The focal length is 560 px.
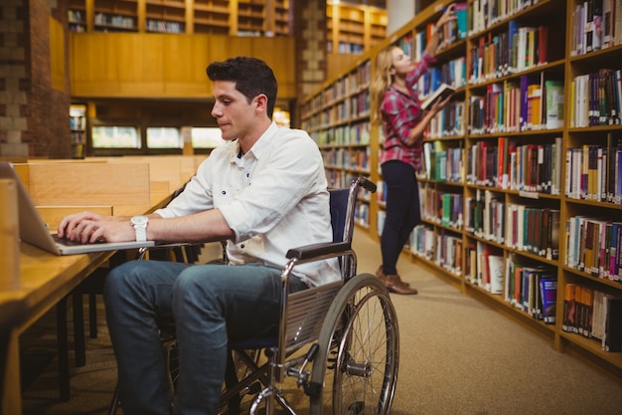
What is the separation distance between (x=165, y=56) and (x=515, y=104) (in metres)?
9.20

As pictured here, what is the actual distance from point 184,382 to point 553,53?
2.62 metres

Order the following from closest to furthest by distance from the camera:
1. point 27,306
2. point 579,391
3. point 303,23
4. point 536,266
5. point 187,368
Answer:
point 27,306 → point 187,368 → point 579,391 → point 536,266 → point 303,23

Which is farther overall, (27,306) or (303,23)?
(303,23)

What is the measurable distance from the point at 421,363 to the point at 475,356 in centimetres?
28

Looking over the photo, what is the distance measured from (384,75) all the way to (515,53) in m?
0.86

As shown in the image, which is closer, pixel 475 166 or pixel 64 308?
pixel 64 308

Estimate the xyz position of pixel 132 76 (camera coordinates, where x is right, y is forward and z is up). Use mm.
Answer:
(-3484, 11000, 2562)

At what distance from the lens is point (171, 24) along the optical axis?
468 inches

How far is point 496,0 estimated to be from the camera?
3314mm

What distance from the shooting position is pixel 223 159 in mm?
1794

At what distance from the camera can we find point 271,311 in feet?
4.63

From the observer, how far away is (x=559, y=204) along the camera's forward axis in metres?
2.93

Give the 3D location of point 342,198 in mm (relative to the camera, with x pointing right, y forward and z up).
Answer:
(99, 1786, 28)

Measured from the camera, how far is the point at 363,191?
7086mm

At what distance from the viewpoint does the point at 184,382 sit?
4.10 feet

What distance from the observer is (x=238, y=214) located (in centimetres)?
146

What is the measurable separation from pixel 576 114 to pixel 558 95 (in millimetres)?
264

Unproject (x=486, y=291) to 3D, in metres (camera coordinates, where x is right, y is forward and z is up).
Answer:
(1.06, 3.41, -0.51)

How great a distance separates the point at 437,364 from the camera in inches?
98.3

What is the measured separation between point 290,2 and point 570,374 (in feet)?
35.1

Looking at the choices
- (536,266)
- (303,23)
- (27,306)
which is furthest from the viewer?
(303,23)
